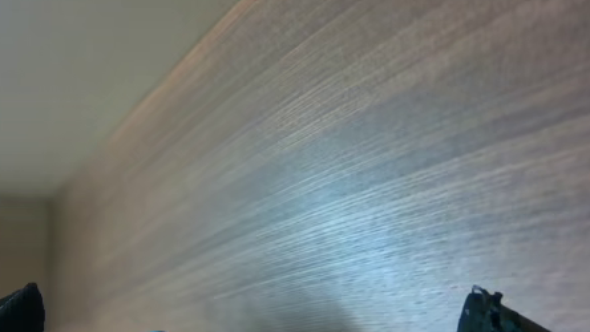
In three-dimensional space, how far apart are the surface at (370, 59) and the surface at (279, 241) in millimetres? Digits only.
157
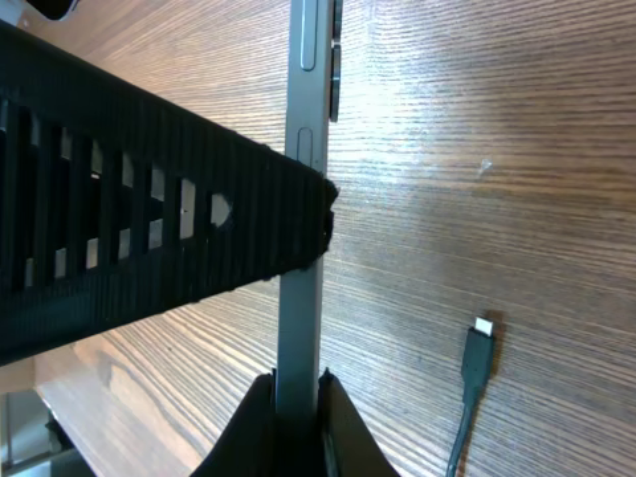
In three-dimensional space, how far apart are the surface at (415, 321) and the surface at (502, 308) in millimetres? Digits only.
43
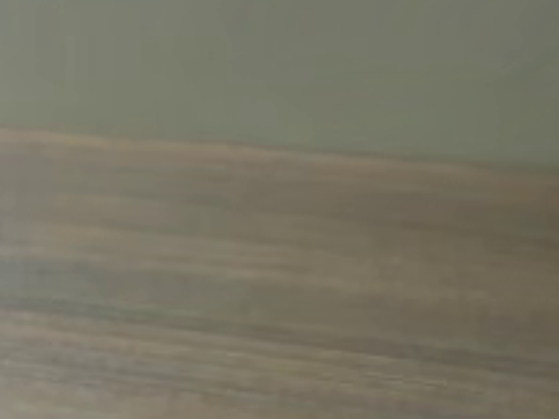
In three-dimensional space, how far apart are the surface at (360, 26) and the surface at (516, 234) in millimetres? Digits only.
176
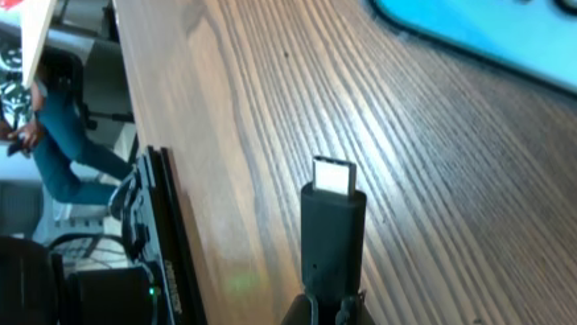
In three-dimensional space, how far apart are the surface at (449, 309) and the surface at (314, 288) in millimetres? Digits only.
110
